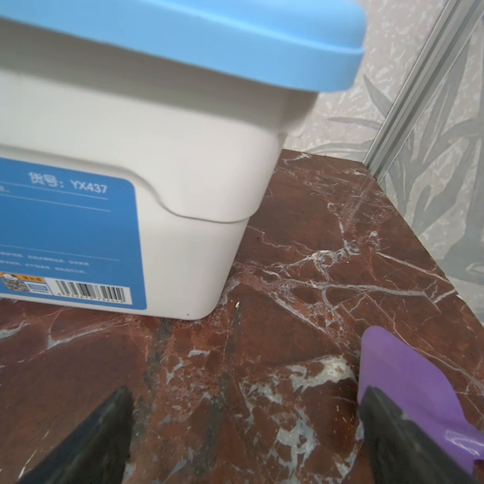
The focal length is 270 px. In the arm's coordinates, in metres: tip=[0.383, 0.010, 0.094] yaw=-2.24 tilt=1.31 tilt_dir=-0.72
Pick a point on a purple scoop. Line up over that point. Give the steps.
Purple scoop: at (395, 370)
Where the gripper would land: (213, 463)
Gap right in the image ~ 0.122 m
Gap up in the image ~ 0.049 m
Image right, in the arm's axes = (cos(yaw), sin(yaw)) = (cos(-2.24), sin(-2.24)) = (-0.620, -0.784)
Image up, in the arm's axes = (-sin(yaw), cos(yaw)) = (0.784, -0.620)
Move = gap right * image right + gap up * image up = 0.122 * (-0.620, -0.784) + 0.049 * (0.784, -0.620) = (-0.037, -0.126) m
New position = tip + move = (0.383, 0.010) + (-0.037, -0.126) = (0.346, -0.116) m
Length of the move = sqrt((-0.037)**2 + (-0.126)**2) = 0.131 m
Lined up before moving (within 0.02 m)? 0.131 >= 0.02, so no
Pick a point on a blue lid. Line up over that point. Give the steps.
Blue lid: at (282, 42)
Where the gripper would land: (213, 463)
Gap right in the image ~ -0.006 m (measured in the arm's xy plane; from this camera angle, the point appears right of the landing spot)
Gap up in the image ~ 0.045 m
Image right, in the arm's axes = (cos(yaw), sin(yaw)) = (cos(-2.24), sin(-2.24)) = (-0.620, -0.784)
Image up, in the arm's axes = (-sin(yaw), cos(yaw)) = (0.784, -0.620)
Move = gap right * image right + gap up * image up = -0.006 * (-0.620, -0.784) + 0.045 * (0.784, -0.620) = (0.039, -0.023) m
New position = tip + move = (0.383, 0.010) + (0.039, -0.023) = (0.422, -0.013) m
Length of the move = sqrt(0.039**2 + (-0.023)**2) = 0.045 m
Lined up before moving (within 0.02 m)? 0.045 >= 0.02, so no
